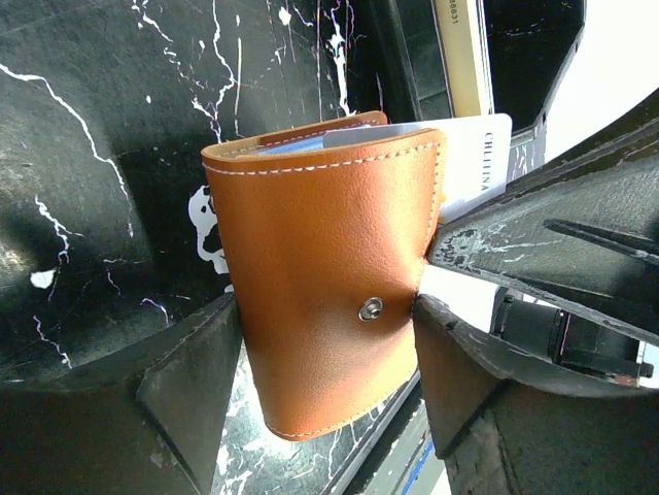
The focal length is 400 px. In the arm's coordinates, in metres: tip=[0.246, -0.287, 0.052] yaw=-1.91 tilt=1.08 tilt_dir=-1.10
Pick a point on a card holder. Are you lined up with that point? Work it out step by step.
Card holder: pixel (325, 229)
Where the gripper would land if lowered vertically: (325, 303)
Error right in the image ≈ -0.029 m
Error up in the image ≈ 0.031 m
Image right, in the arm's axes = (cos(yaw), sin(yaw)) = (cos(-1.91), sin(-1.91)) = (-0.333, -0.943)
Image up, in the arm's axes = (-sin(yaw), cos(yaw)) = (0.943, -0.333)
Move = error right × image right + error up × image up = -0.029 × (-0.333, -0.943) + 0.031 × (0.943, -0.333) = (0.039, 0.017) m
Goal = tip + move = (0.246, -0.287) + (0.039, 0.017) = (0.285, -0.270) m
Length of the move = √(0.039² + 0.017²) = 0.043 m
Lined up (within 0.02 m)? 0.043 ≥ 0.02, so no
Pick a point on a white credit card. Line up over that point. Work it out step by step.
White credit card: pixel (477, 139)
Where the gripper would land if lowered vertically: (325, 303)
Error right in the image ≈ 0.006 m
Error up in the image ≈ 0.056 m
Image right, in the arm's axes = (cos(yaw), sin(yaw)) = (cos(-1.91), sin(-1.91)) = (-0.333, -0.943)
Image up, in the arm's axes = (-sin(yaw), cos(yaw)) = (0.943, -0.333)
Move = error right × image right + error up × image up = 0.006 × (-0.333, -0.943) + 0.056 × (0.943, -0.333) = (0.051, -0.024) m
Goal = tip + move = (0.246, -0.287) + (0.051, -0.024) = (0.297, -0.311) m
Length of the move = √(0.051² + (-0.024)²) = 0.056 m
Lined up before moving (within 0.02 m)? 0.056 ≥ 0.02, so no
